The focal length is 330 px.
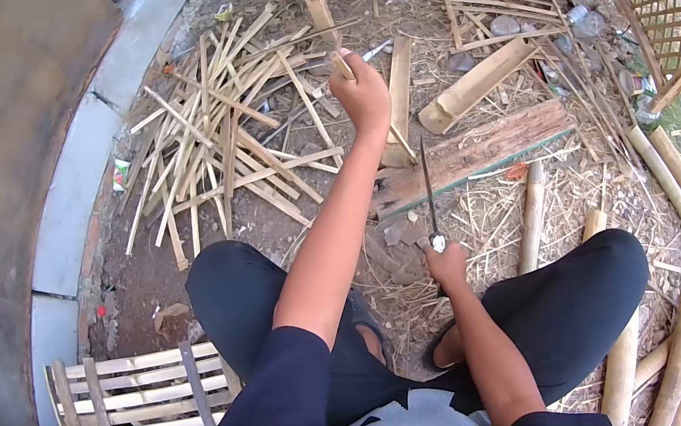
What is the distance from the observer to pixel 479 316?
0.44 meters

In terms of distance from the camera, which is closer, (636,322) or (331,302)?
(331,302)

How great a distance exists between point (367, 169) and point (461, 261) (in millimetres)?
303

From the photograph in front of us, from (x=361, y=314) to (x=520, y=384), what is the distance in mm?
415

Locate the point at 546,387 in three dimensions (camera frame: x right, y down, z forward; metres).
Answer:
(0.289, 0.248, 0.348)

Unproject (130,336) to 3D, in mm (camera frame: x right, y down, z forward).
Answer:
(-663, 358, 803)

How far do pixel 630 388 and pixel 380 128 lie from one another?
86.4cm

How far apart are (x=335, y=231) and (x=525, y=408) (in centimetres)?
32.1

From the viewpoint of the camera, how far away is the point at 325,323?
0.34 m

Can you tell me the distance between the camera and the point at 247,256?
376mm

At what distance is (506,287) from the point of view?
0.53 metres

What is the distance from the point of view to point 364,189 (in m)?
0.38

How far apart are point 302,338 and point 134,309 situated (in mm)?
792

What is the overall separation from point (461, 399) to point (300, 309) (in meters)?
0.30

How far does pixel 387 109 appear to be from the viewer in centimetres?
39.1

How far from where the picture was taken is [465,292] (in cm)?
49.4

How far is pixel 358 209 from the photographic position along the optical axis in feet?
1.24

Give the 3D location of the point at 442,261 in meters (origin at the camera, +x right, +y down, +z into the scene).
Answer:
(0.188, 0.088, 0.578)

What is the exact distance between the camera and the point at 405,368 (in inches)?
26.88
